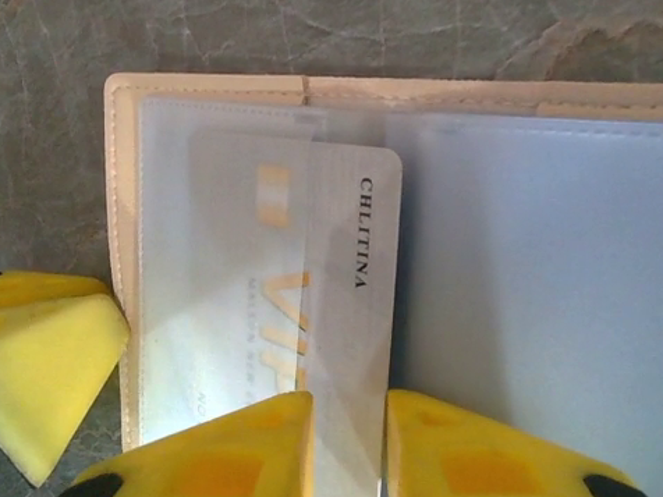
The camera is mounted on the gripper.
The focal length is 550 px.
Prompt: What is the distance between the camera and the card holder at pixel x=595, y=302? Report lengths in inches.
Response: ~3.1 inches

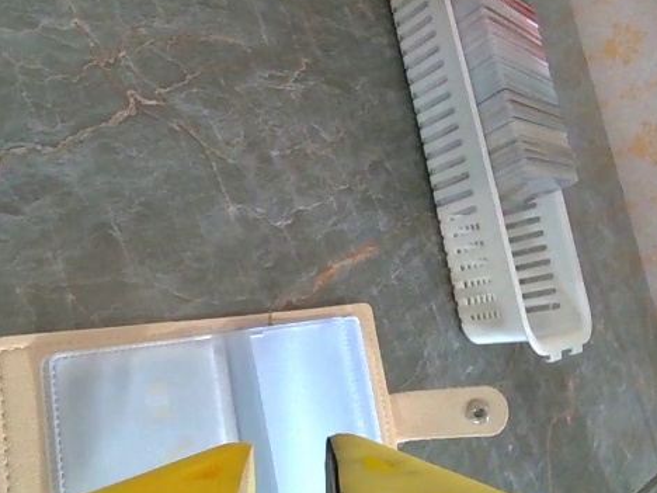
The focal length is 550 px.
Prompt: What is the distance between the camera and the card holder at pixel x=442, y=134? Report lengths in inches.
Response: ~12.6 inches

